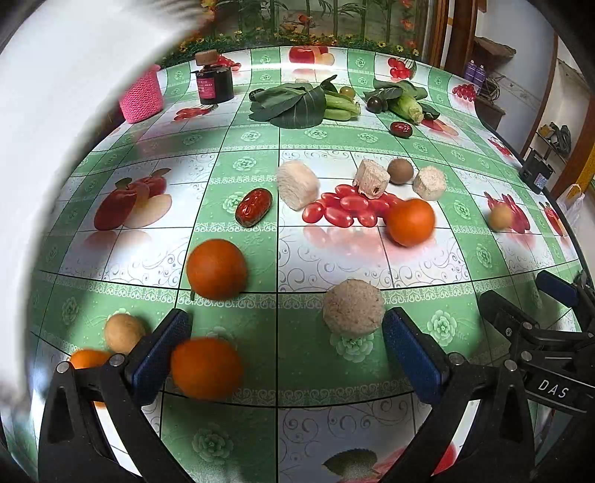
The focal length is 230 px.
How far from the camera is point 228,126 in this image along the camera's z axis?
0.241 metres

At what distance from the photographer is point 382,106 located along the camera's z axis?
0.269 m

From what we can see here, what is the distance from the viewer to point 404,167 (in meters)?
0.158

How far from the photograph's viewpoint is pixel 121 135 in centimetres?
26.8

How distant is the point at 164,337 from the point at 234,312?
0.042 m

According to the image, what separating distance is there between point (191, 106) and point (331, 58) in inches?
11.46

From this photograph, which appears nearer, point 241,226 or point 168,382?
point 168,382

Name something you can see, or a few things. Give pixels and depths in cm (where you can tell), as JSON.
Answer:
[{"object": "dark jar", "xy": [216, 84], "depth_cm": 27.2}, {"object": "partly hidden orange", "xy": [87, 359]}, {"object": "red date", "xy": [254, 206], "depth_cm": 14.1}, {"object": "tan round fruit", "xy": [124, 331], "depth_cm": 8.7}, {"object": "pink knitted basket", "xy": [143, 95], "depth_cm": 25.7}]

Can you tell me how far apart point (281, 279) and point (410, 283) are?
7.9 cm

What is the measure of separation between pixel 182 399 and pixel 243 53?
533 millimetres

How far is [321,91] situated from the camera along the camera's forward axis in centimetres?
21.5

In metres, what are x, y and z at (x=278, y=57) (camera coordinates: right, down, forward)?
(-0.017, -0.377, 0.349)

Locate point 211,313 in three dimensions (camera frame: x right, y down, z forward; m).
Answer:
(-0.040, 0.038, 0.115)

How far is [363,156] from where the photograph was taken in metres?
0.200

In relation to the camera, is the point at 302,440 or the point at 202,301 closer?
the point at 302,440

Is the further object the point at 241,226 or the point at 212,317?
the point at 241,226

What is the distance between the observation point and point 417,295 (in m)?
0.119

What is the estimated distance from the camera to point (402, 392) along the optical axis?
87mm
